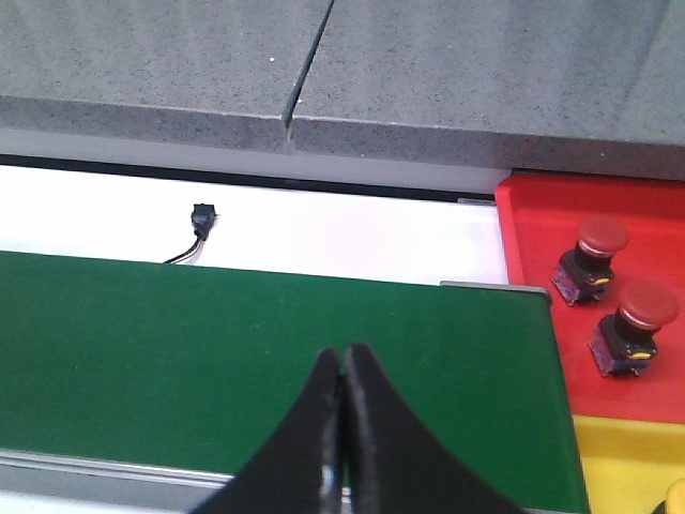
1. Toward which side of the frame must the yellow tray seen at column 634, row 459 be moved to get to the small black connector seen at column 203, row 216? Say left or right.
left
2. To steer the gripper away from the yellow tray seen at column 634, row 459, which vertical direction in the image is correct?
up
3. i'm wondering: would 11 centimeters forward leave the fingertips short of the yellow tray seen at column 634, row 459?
yes
